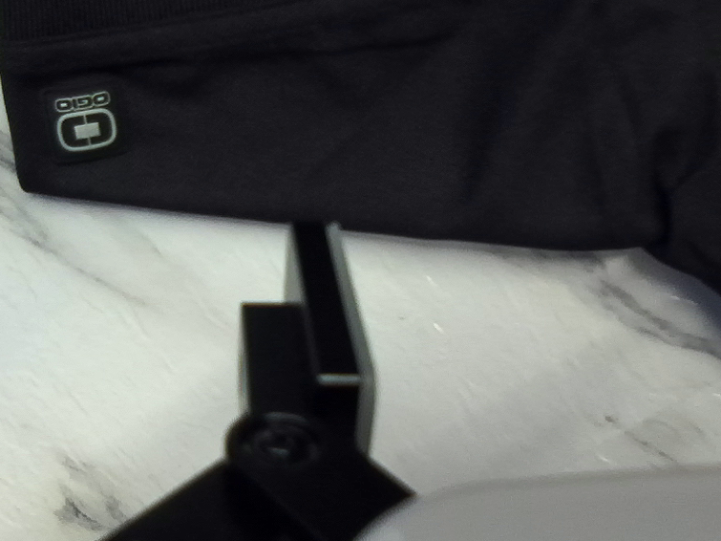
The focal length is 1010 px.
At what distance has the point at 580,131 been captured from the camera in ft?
0.82

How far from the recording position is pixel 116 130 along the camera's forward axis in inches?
10.28

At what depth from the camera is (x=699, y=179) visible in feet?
0.82

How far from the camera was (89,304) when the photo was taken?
292mm

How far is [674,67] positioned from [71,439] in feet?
0.67

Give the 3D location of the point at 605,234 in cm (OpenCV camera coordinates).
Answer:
(5.9, -0.9, 26.0)

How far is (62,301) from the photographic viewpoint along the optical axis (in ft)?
0.96

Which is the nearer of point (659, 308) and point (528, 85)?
point (528, 85)

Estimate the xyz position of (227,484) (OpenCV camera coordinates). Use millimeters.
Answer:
(-14, 22, 105)

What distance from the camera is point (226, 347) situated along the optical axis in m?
0.30

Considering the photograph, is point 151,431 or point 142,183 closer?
point 142,183

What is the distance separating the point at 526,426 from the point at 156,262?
120mm

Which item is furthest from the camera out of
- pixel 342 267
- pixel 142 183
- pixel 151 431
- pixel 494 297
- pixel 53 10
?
pixel 151 431

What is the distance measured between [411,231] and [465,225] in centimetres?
1.4

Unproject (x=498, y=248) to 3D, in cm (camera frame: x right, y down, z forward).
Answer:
(3.6, -0.6, 28.5)

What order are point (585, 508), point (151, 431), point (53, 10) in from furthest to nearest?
point (151, 431), point (53, 10), point (585, 508)

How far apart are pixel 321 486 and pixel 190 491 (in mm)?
16

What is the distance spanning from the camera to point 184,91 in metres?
0.26

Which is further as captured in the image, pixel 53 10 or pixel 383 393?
pixel 383 393

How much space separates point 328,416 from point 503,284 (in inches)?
7.24

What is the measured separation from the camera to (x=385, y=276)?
0.29 m

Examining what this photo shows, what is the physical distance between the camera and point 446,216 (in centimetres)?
26.3

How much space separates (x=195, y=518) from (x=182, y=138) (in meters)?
0.17
